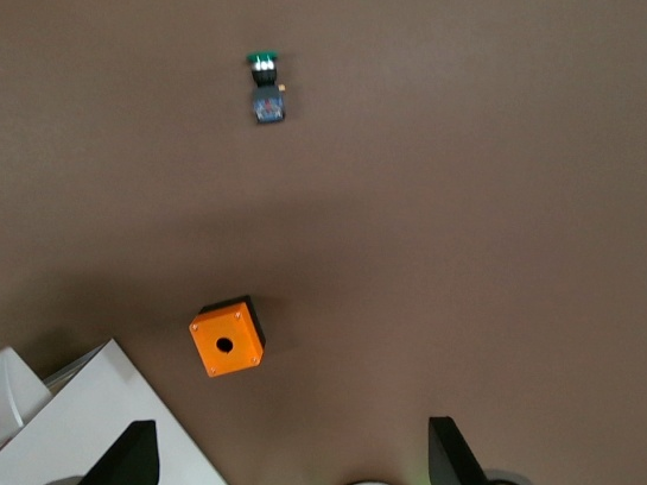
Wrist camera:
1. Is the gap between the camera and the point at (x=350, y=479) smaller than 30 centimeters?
No
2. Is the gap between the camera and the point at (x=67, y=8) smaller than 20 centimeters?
No
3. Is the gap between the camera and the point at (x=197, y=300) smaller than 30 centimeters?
No
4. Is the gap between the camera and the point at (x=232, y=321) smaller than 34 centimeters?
No
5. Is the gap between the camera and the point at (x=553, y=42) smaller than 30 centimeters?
No
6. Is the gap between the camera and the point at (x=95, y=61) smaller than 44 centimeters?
No
